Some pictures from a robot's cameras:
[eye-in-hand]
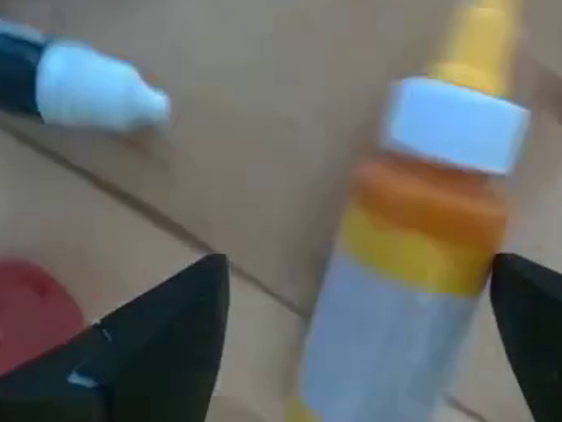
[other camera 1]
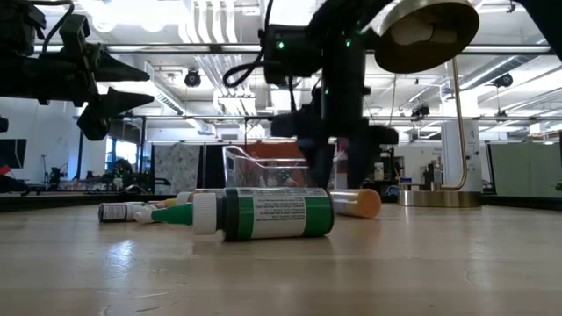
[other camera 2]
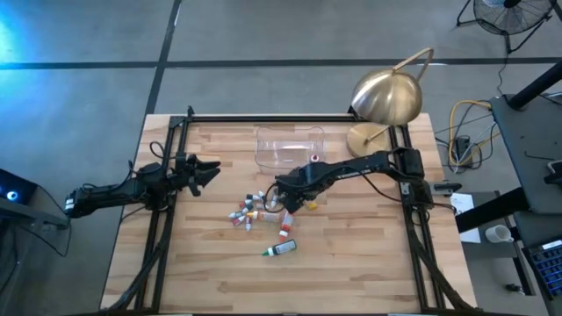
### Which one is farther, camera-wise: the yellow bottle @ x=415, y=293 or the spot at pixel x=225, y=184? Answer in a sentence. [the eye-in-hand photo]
Comparing how far the yellow bottle @ x=415, y=293 and the spot at pixel x=225, y=184 are from the camera, the farther is the spot at pixel x=225, y=184.

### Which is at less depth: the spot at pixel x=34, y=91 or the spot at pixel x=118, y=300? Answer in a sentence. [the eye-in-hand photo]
Between the spot at pixel x=34, y=91 and the spot at pixel x=118, y=300, the one closer to the camera is the spot at pixel x=34, y=91.

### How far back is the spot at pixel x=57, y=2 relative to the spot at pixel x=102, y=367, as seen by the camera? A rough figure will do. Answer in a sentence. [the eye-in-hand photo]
Along the optical axis, the spot at pixel x=57, y=2 is offset behind the spot at pixel x=102, y=367 by 0.06 m.

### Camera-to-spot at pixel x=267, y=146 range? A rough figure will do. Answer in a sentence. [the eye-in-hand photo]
The depth of the spot at pixel x=267, y=146 is 0.13 m.

